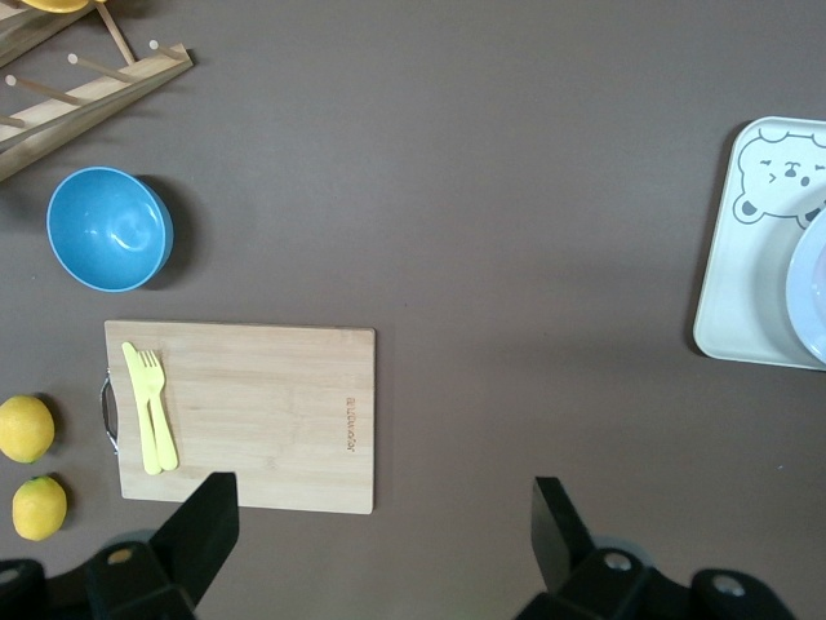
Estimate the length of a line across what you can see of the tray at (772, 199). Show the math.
True span ≈ 27.1 cm
Edge pixels: (760, 119), (760, 362)
Span in pixels = 362 - 119 = 243 px
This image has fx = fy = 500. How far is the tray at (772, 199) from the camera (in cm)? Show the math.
Distance from the camera = focal length · true span / span in pixels = 500 · 27.1 / 243 = 55.8 cm
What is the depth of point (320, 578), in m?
0.667
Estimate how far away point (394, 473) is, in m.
0.634
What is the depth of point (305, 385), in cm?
60.4
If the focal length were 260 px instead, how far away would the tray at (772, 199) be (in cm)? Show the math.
Distance from the camera = focal length · true span / span in pixels = 260 · 27.1 / 243 = 29.0 cm
